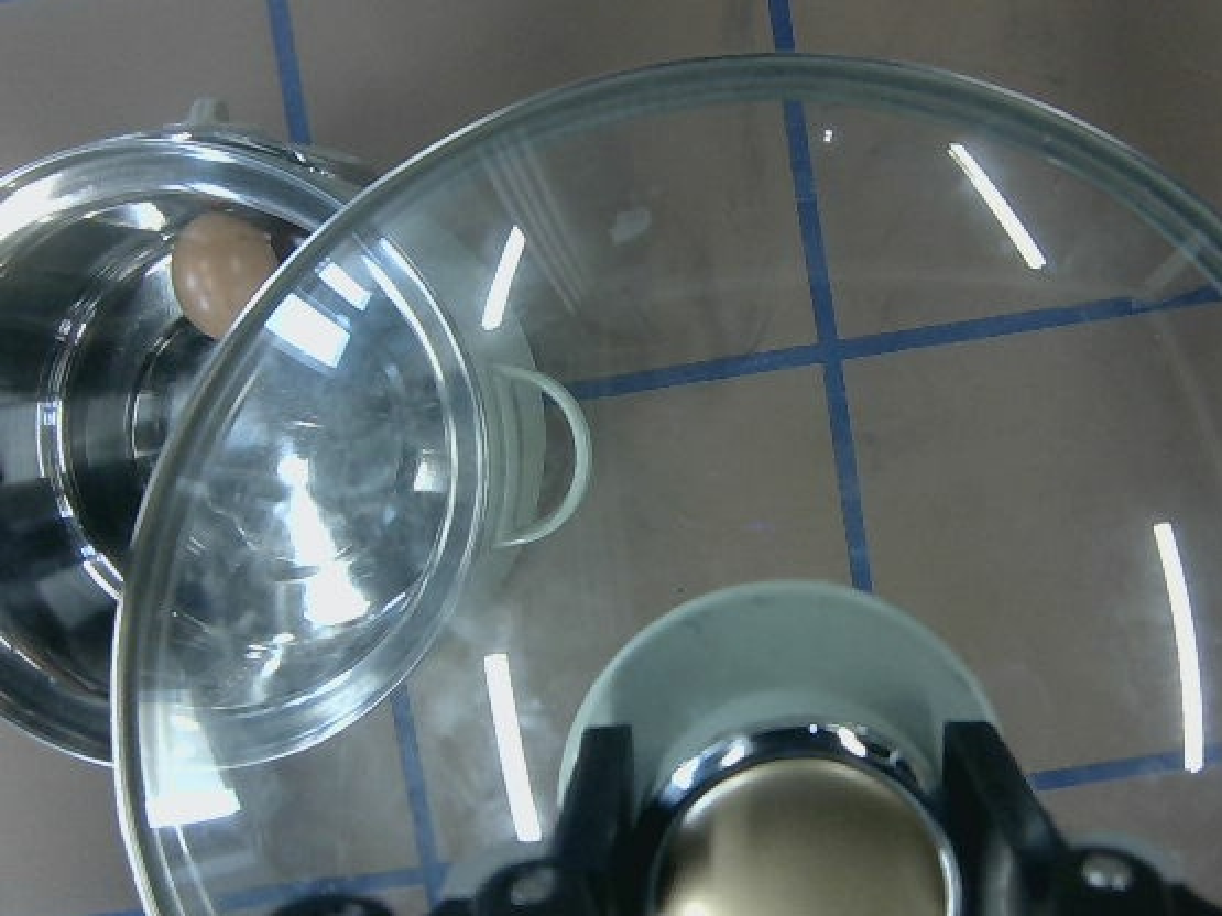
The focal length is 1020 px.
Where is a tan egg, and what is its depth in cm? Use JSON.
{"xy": [223, 256], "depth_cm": 42.7}
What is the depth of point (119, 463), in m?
0.465
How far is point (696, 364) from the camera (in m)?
0.507
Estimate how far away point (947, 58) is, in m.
0.496
